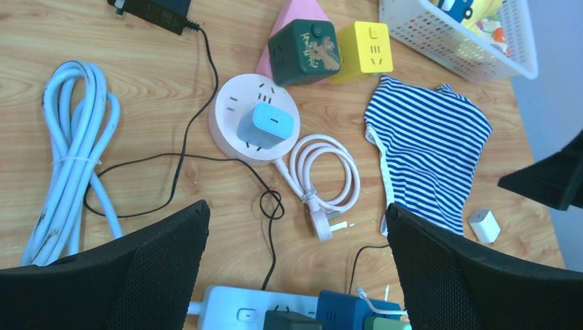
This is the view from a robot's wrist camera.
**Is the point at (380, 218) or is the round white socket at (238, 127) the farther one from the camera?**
Probably the point at (380, 218).

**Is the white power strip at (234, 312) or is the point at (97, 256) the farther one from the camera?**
Probably the white power strip at (234, 312).

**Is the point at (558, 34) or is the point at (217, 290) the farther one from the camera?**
Probably the point at (558, 34).

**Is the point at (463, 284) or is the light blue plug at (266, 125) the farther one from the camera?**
Probably the light blue plug at (266, 125).

